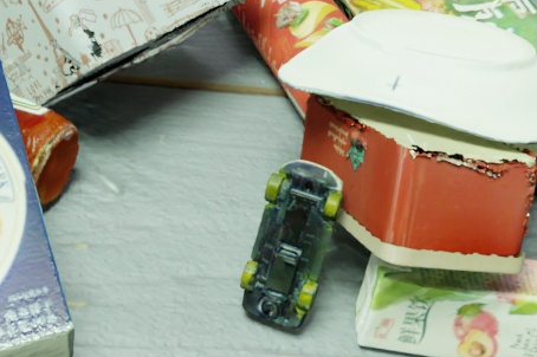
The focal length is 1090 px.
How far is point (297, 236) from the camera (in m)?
0.58
